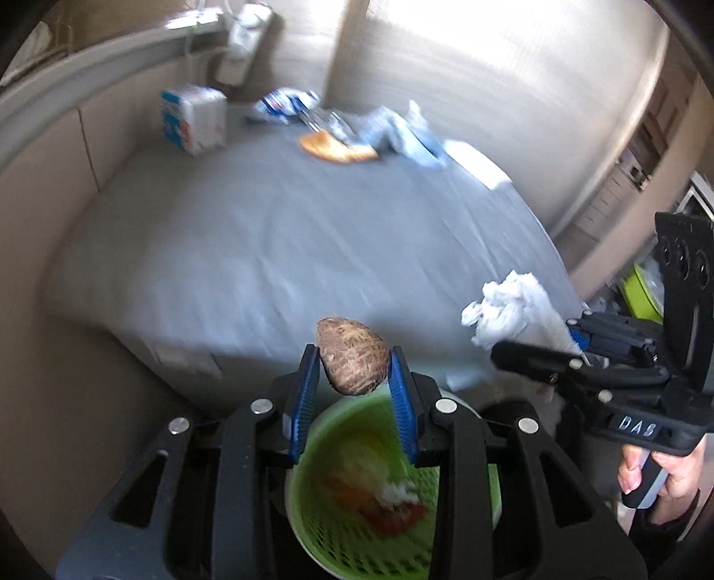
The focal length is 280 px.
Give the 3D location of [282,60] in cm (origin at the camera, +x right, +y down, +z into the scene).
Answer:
(-12.8, -42.1, 35.9)

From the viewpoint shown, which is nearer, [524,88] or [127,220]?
[127,220]

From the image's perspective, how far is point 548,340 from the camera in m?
0.119

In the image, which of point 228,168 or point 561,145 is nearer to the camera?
point 228,168

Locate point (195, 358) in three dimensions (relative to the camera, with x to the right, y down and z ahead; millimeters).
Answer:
(-86, 37, 130)

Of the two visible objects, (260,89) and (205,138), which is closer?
(205,138)

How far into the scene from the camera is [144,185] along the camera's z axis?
179mm

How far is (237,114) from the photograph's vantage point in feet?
0.958

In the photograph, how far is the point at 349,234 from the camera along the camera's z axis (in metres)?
0.193

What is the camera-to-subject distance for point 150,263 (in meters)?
0.142

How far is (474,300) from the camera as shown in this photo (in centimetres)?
18.6

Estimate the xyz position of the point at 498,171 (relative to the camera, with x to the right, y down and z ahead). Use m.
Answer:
(0.211, -0.171, 0.331)

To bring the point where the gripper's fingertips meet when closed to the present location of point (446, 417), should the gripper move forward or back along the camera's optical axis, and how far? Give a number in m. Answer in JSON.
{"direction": "back", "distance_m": 0.061}

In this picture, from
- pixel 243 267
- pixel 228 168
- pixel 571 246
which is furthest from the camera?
pixel 571 246

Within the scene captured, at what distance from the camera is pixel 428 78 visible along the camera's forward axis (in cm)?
39.3

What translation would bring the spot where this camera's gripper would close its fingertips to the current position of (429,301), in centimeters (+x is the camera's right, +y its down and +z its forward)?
(5.1, -2.7, 4.6)

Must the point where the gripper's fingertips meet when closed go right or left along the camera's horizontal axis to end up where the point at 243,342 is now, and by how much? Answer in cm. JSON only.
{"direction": "left", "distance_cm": 5.8}

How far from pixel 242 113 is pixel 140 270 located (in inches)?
11.00

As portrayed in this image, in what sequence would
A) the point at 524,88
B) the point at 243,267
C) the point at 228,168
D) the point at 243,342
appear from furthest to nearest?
1. the point at 524,88
2. the point at 228,168
3. the point at 243,267
4. the point at 243,342

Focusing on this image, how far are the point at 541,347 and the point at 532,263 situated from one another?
0.165 metres

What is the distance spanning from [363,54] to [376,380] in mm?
515

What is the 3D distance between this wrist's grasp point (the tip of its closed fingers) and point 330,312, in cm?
3.7

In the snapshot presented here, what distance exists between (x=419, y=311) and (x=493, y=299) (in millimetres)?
49

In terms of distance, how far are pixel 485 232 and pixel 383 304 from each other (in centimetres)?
15.1

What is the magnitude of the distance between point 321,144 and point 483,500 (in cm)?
30.6

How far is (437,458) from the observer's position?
0.063 m

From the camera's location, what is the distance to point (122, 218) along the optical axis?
0.154 metres
